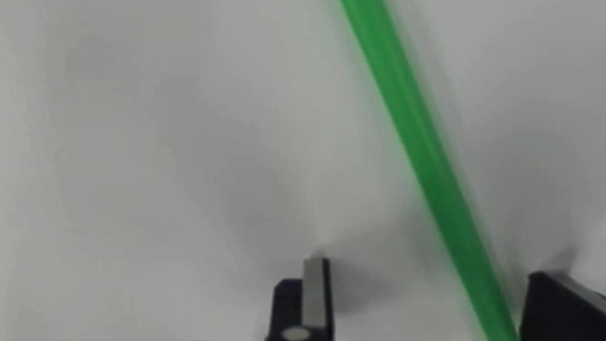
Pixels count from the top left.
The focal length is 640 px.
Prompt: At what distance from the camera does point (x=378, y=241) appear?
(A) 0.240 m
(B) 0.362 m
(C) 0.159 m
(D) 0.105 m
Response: C

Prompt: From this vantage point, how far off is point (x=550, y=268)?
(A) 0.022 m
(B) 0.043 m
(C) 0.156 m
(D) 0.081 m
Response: C

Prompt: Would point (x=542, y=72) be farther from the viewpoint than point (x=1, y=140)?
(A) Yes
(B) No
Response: B

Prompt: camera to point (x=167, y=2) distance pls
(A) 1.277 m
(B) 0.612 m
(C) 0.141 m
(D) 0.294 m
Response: C

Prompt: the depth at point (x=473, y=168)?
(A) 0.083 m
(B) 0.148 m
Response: B

